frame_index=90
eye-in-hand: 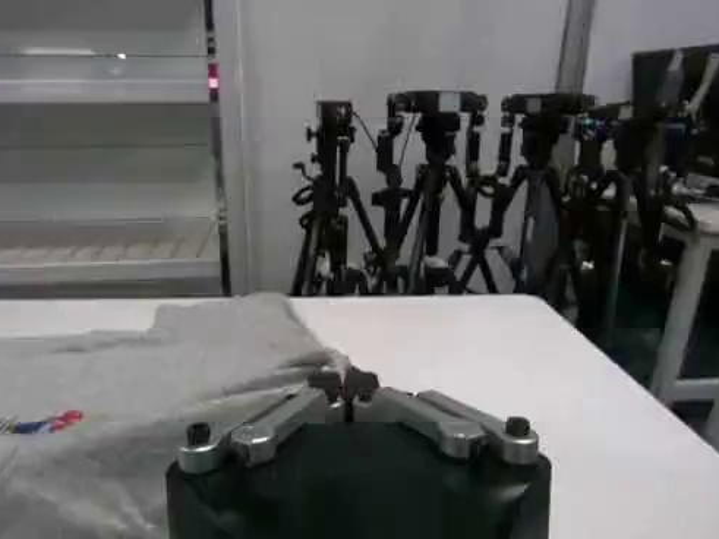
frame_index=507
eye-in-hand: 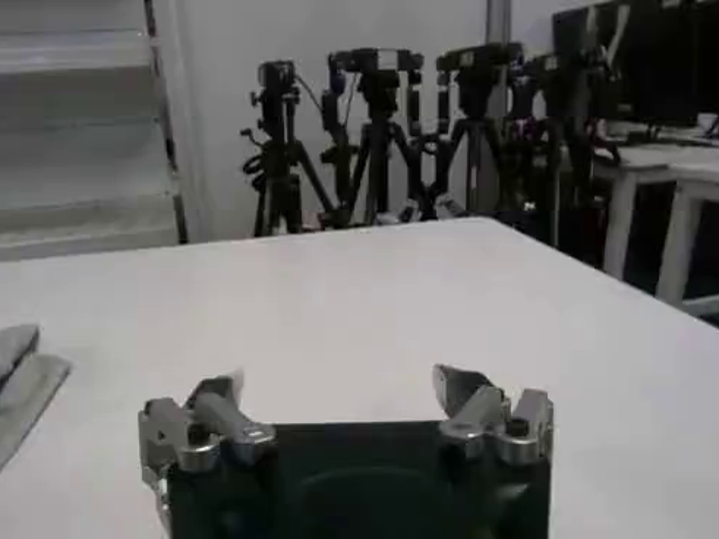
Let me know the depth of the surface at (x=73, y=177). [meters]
1.28 m
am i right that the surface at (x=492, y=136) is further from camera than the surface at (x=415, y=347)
Yes
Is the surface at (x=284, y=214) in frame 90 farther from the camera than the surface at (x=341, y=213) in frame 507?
Yes
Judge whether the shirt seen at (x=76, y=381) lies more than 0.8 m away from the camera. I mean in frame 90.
No
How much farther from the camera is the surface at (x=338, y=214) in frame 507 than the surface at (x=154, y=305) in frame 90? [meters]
0.58 m
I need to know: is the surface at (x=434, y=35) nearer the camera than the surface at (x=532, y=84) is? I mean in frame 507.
No
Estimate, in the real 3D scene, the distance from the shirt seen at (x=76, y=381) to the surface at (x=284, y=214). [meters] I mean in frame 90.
1.15 m
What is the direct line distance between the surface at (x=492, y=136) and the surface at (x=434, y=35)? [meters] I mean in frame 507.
0.59 m
